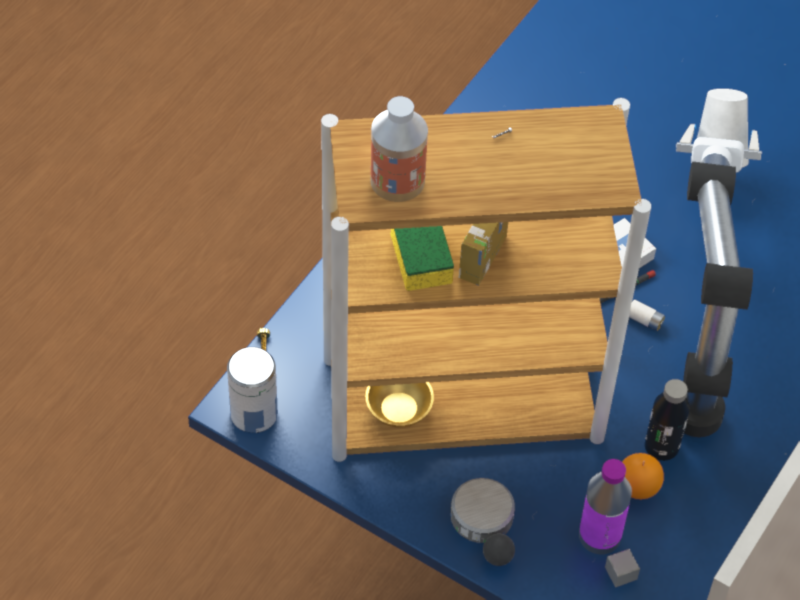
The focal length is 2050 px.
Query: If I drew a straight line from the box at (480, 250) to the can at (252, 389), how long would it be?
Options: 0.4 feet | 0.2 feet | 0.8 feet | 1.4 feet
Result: 1.4 feet
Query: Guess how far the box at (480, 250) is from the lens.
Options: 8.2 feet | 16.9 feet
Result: 8.2 feet
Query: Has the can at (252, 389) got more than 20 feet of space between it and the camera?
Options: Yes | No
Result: No
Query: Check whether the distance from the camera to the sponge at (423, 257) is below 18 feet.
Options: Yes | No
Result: Yes
